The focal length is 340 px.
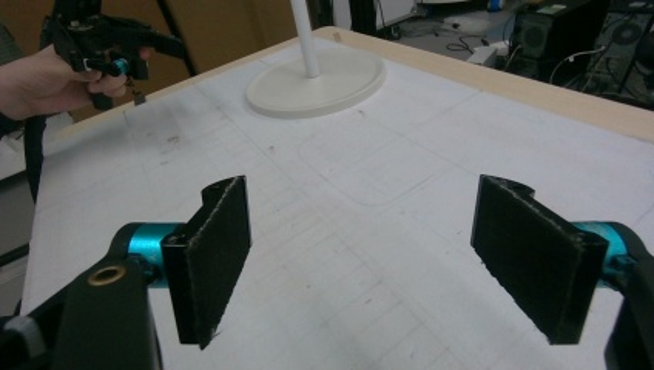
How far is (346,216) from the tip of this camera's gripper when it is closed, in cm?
17.3

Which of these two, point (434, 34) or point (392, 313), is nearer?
point (392, 313)

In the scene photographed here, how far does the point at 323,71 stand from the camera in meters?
0.505

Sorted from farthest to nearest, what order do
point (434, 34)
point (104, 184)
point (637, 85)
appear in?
point (434, 34) → point (637, 85) → point (104, 184)

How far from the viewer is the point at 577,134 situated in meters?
0.309

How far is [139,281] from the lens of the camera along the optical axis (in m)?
0.059

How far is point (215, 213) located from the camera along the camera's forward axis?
0.257ft

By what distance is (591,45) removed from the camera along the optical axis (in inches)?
56.23

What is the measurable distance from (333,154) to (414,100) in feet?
0.441

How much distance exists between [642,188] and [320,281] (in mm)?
251

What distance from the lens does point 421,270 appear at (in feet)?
0.762

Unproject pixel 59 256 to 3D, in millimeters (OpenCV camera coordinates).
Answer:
(-251, 68, 313)

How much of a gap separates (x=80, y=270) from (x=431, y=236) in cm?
30.1

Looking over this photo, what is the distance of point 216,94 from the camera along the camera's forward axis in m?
0.538

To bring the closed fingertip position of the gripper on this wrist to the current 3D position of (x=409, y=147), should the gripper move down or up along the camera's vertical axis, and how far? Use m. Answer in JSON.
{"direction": "up", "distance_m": 0.045}

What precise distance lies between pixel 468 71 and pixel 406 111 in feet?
0.414

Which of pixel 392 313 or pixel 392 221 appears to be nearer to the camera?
pixel 392 313

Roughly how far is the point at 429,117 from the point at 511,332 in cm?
24.4

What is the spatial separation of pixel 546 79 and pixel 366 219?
1554 millimetres

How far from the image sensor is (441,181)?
29.5 centimetres

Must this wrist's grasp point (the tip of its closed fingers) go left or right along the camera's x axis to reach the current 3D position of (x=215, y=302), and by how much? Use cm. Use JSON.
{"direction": "left", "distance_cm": 3.4}

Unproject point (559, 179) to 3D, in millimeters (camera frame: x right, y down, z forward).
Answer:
(190, -4, 272)

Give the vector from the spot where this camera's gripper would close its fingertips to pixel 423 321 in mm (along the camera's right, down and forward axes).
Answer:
(51, 78, 93)

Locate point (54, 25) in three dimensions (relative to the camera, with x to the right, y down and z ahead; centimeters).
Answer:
(-30.1, -17.7, 36.9)

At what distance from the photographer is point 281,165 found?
1.177 ft

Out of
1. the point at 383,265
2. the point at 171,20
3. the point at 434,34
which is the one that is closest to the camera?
the point at 383,265

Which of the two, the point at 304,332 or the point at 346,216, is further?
the point at 346,216
